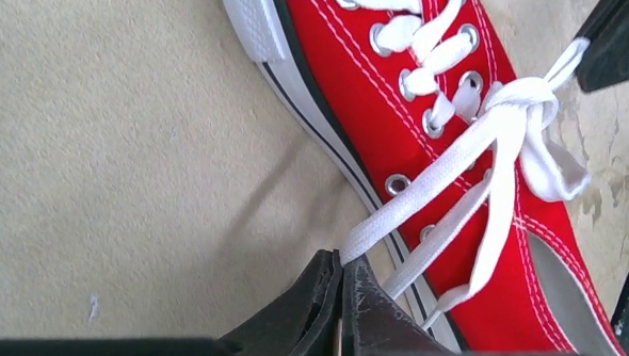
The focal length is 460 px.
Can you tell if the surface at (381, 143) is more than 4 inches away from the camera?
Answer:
yes
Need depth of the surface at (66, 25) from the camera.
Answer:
13.6 centimeters.
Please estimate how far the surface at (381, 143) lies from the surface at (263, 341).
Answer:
I get 7.7 centimeters.
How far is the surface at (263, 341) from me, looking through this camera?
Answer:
Around 7.5 centimeters.
